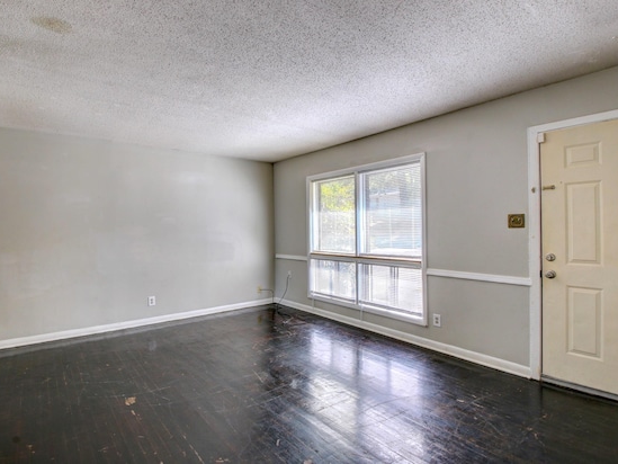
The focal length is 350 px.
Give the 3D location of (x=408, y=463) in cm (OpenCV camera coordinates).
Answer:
(55, 129, 197)

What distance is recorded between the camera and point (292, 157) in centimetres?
574

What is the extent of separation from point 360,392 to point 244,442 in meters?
1.03

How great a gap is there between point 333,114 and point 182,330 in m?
3.27

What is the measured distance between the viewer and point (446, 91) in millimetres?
3055

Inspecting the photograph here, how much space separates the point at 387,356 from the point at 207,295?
299cm

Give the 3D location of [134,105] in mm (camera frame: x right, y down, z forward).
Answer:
(-1642, -1192, 3290)

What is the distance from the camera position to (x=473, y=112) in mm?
3427

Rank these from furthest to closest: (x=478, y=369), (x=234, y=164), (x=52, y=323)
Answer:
(x=234, y=164) → (x=52, y=323) → (x=478, y=369)

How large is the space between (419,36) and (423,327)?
2859mm

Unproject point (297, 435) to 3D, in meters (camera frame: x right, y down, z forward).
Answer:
(-0.07, 1.30, 2.24)

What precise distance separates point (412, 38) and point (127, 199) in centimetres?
402

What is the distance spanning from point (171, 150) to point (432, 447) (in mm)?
4712

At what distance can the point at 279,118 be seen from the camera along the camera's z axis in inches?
147

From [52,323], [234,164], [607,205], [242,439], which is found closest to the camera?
[242,439]

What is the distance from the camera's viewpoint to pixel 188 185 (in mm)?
5214

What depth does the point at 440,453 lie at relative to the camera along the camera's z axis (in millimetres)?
2060

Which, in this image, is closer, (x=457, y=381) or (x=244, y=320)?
(x=457, y=381)

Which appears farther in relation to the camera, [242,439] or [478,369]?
[478,369]

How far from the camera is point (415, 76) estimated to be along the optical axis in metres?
2.74

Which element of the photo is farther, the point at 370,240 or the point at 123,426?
the point at 370,240

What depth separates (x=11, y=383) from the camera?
9.84 feet

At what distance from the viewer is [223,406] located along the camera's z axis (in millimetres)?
2626
